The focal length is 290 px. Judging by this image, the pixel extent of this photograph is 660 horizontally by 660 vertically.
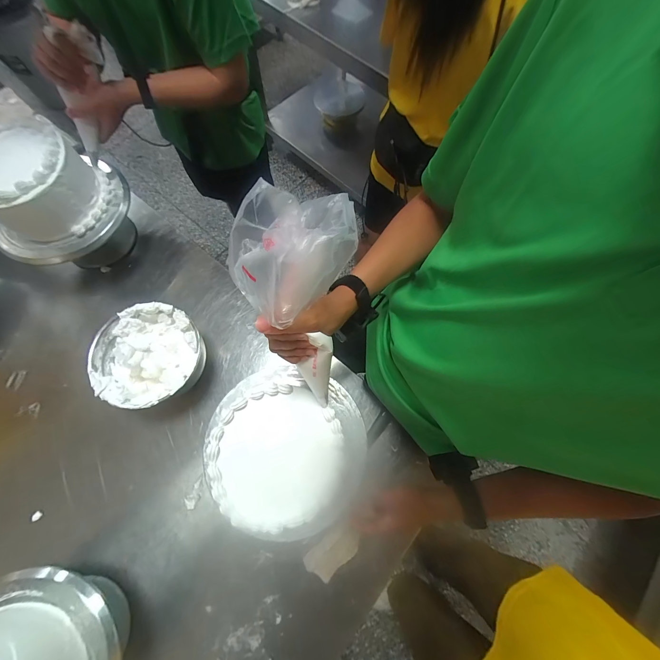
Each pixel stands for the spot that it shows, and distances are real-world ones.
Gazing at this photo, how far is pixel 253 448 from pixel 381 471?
31.5 centimetres

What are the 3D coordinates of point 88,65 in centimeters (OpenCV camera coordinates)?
(-46.4, -50.8, 55.0)

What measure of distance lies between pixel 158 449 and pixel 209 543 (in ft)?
0.721

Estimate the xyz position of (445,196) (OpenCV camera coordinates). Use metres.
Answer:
(0.154, -0.177, 0.380)

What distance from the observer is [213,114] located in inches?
28.76

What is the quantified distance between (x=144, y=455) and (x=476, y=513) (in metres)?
0.648

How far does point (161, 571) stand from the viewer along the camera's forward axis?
56.5 centimetres

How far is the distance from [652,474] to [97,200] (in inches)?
36.34

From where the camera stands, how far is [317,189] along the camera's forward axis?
171.0cm

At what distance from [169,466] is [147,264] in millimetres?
500

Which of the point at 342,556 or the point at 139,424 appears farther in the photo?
the point at 139,424

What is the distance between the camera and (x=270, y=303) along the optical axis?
0.240 metres

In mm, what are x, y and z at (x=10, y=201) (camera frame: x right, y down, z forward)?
(-555, -224, 498)

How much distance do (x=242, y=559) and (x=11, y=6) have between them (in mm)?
2410

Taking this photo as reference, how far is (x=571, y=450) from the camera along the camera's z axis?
273 mm

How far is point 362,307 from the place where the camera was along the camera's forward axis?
0.403m

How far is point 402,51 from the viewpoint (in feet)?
1.881

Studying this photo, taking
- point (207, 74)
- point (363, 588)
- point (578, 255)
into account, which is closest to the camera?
point (578, 255)

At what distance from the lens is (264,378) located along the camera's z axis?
555mm

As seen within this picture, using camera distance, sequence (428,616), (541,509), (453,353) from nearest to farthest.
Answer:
(453,353)
(541,509)
(428,616)

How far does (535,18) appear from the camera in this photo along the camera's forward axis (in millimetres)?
221

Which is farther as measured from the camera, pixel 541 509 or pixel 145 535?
pixel 145 535

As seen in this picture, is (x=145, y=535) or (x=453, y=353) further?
(x=145, y=535)
